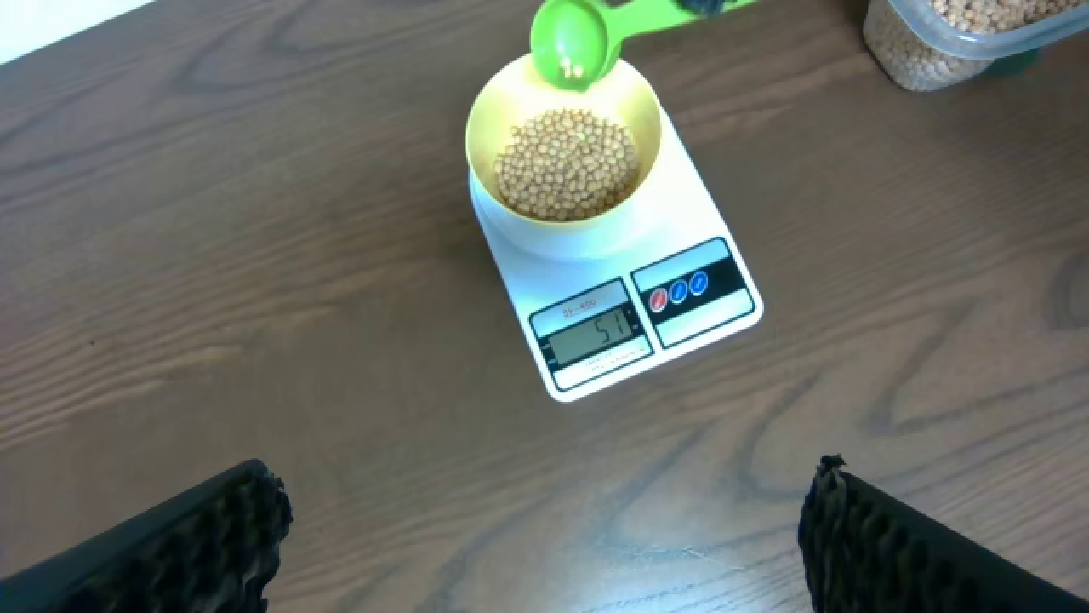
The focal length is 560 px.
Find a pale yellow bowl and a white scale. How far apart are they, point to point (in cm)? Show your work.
Pale yellow bowl: at (516, 96), depth ≈ 36.1 cm
White scale: at (618, 312), depth ≈ 36.3 cm
Gap in the image plane ≈ 15.6 cm
Depth gap = 36.3 − 36.1 = 0.2 cm
Distance = √(gap in the image plane² + depth gap²) = √(15.6² + 0.2²) = 15.6 cm
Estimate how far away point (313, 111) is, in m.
0.448
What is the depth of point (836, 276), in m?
0.375
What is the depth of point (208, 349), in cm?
40.2
